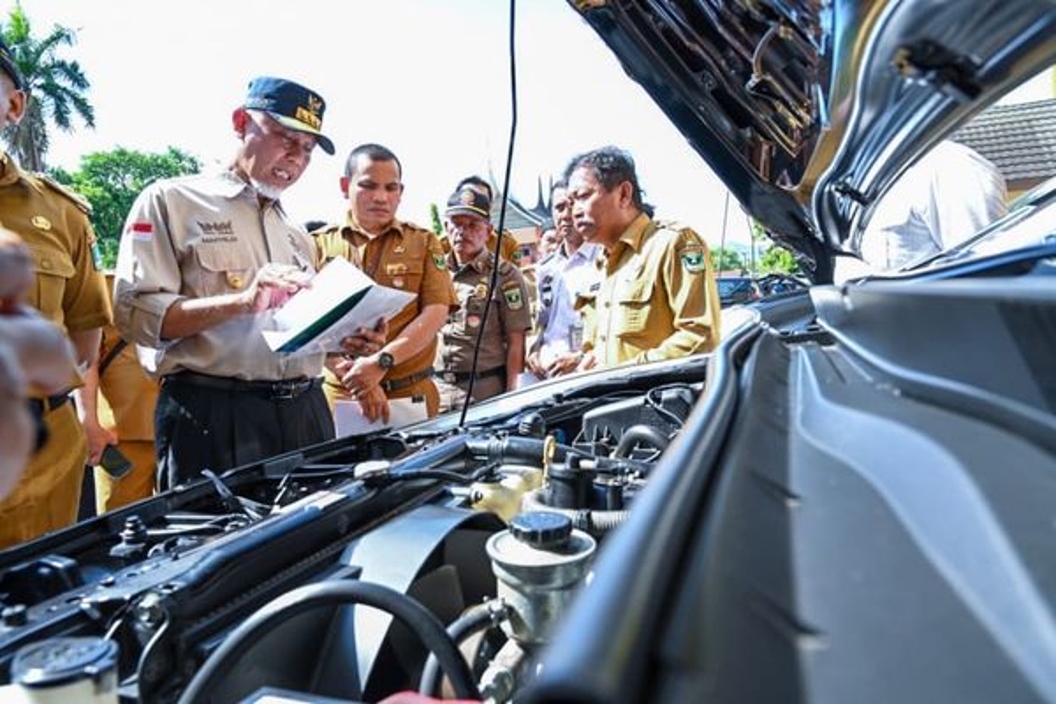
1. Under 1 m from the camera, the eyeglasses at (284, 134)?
No.
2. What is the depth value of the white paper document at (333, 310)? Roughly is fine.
Approximately 1.82 m.
